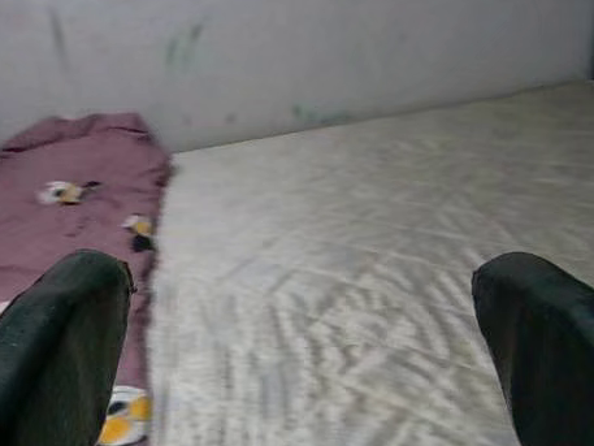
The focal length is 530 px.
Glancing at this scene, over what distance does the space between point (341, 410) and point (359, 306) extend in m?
0.194

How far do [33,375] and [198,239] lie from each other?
0.949 metres

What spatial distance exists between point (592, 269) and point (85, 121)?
120.3cm

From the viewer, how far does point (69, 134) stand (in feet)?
4.468

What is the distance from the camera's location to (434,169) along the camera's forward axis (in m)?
1.162

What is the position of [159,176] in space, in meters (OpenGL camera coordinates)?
(-0.328, 0.111, -1.247)

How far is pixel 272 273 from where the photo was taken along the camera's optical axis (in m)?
0.856

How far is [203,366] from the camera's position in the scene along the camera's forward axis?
26.70 inches

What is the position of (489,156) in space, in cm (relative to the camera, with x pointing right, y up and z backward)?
(41.4, 14.3, -118.4)

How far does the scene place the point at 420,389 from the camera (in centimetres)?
60.1

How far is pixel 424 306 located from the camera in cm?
73.7

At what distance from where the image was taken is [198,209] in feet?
3.683

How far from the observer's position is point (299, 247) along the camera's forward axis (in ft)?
3.033

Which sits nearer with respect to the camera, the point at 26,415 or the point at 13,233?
the point at 26,415

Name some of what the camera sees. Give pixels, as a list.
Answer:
- white wall (263,22)

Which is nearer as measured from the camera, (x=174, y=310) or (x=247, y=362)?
(x=247, y=362)

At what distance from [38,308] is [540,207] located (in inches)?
38.99

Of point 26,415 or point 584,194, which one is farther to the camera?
point 584,194
